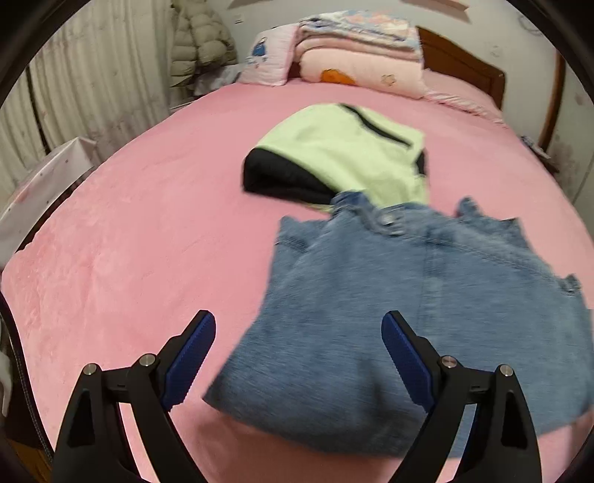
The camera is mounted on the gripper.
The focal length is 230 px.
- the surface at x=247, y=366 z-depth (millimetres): 145
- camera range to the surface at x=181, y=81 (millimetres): 1111
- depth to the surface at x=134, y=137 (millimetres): 1206
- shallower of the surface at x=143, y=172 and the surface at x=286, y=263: surface at x=286, y=263
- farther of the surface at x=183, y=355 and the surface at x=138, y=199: surface at x=138, y=199
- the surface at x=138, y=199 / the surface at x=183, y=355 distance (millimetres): 377
